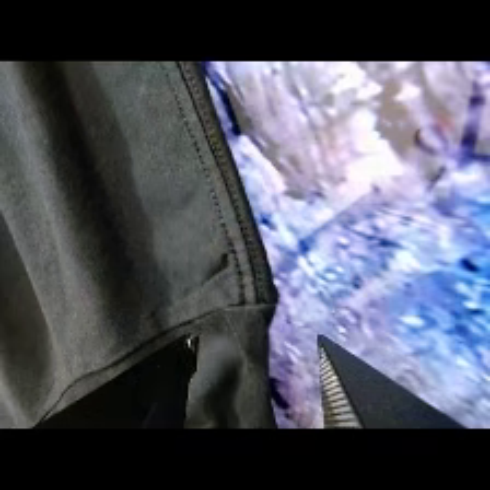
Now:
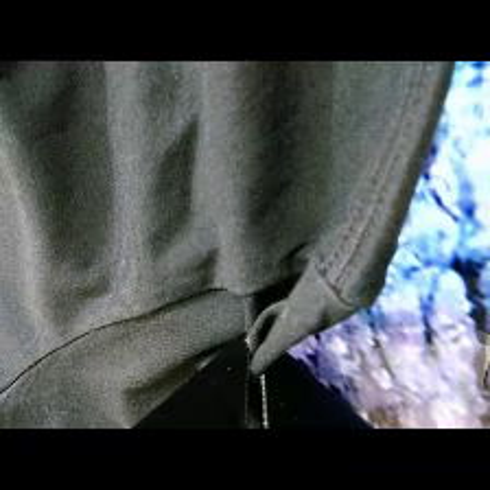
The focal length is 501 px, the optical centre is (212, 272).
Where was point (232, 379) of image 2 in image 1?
on the gripper
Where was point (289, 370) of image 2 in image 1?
on the gripper
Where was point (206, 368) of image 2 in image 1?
on the gripper
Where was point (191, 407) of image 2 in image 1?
on the gripper
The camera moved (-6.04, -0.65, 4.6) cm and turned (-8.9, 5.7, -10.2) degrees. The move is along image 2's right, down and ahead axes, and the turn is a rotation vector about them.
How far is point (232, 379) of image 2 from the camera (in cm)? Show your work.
Same point in image 1: it moves with the camera, so can't triangulate
Depth ≈ 12.7 cm
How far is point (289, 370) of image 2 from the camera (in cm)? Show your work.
Same point in image 1: it moves with the camera, so can't triangulate
Depth ≈ 13.2 cm
